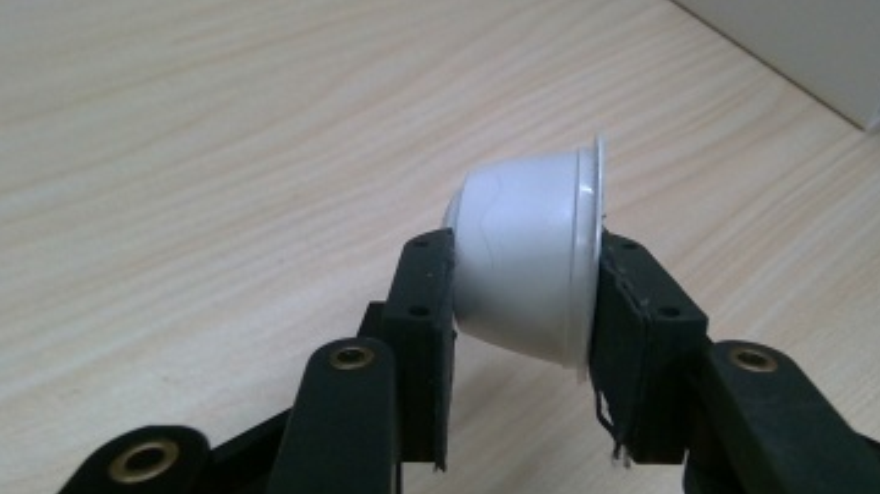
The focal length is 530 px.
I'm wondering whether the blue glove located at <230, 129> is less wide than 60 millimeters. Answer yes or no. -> This image doesn't seem to have a blue glove in it.
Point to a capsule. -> <531, 260>
